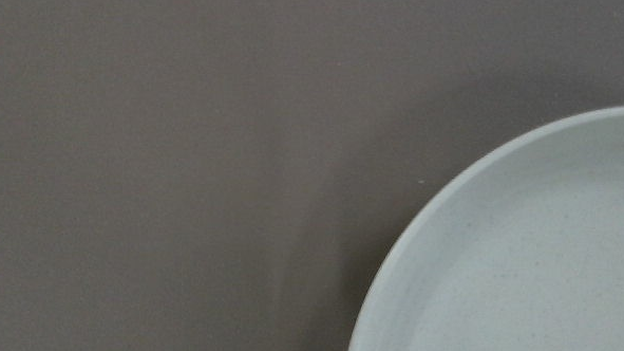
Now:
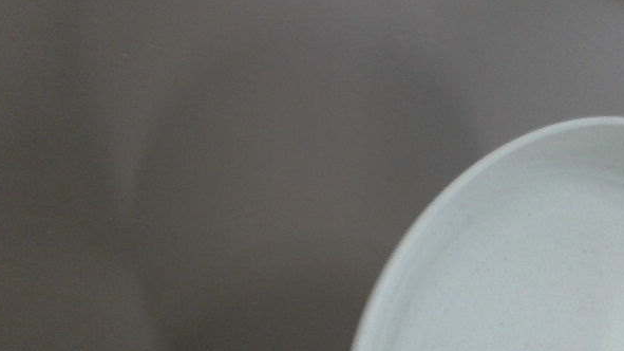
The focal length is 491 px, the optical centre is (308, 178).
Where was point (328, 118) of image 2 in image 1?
out of view
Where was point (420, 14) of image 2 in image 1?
out of view
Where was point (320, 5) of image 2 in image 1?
out of view
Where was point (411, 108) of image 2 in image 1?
out of view
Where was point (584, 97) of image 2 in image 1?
out of view
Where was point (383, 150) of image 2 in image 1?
out of view
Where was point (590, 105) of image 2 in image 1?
out of view
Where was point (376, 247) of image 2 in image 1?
out of view
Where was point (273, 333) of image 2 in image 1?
out of view
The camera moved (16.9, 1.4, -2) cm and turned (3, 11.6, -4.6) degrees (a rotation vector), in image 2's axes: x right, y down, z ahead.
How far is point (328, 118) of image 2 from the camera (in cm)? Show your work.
Same point in image 1: out of view, so can't triangulate
Depth by eye ≈ 26.1 cm
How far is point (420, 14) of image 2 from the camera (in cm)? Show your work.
Same point in image 1: out of view, so can't triangulate
Depth by eye ≈ 28.1 cm
